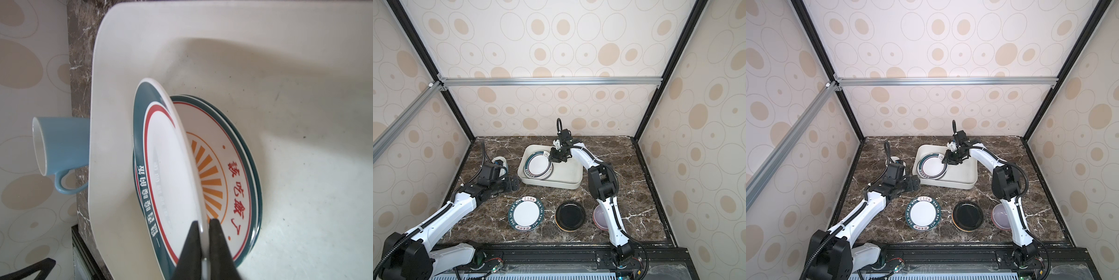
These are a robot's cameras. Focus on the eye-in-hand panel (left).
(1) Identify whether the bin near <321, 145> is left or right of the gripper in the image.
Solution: Right for the bin near <321, 145>.
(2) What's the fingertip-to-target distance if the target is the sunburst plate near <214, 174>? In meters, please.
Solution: Looks like 0.053 meters.
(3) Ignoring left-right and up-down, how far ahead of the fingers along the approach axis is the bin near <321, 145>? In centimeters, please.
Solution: Close to 3.5 centimeters.
